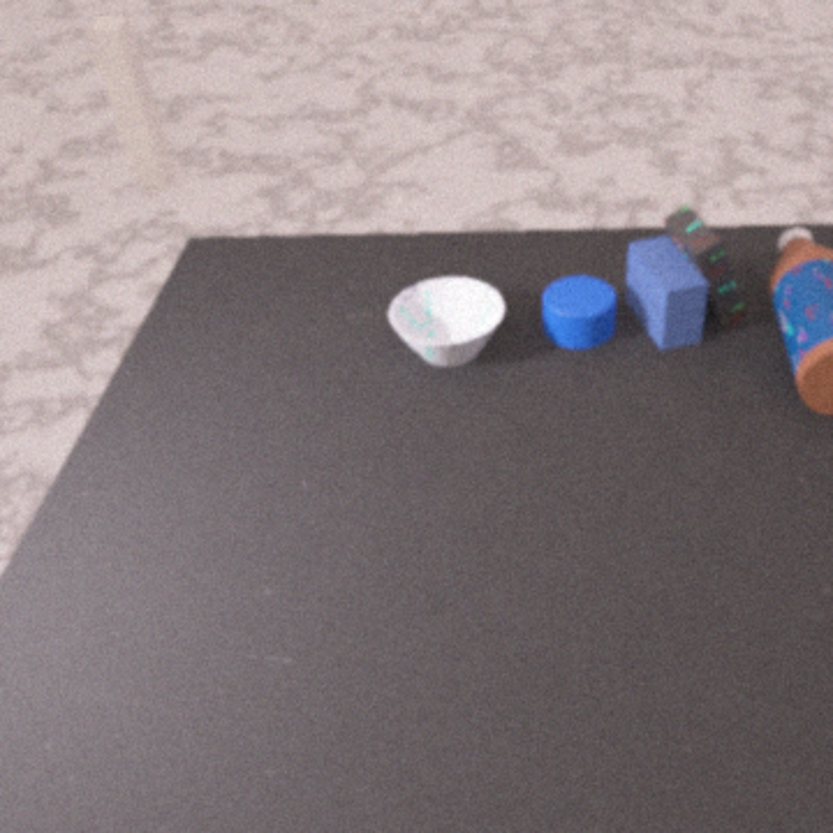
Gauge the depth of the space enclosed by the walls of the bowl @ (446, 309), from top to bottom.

roughly 0.036 metres

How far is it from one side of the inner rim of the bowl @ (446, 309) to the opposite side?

roughly 0.094 metres

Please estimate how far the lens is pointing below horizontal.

roughly 41 degrees

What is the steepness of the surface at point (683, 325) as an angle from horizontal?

roughly 90 degrees

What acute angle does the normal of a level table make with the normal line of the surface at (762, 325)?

roughly 0 degrees

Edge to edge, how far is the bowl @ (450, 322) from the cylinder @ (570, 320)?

roughly 0.038 metres

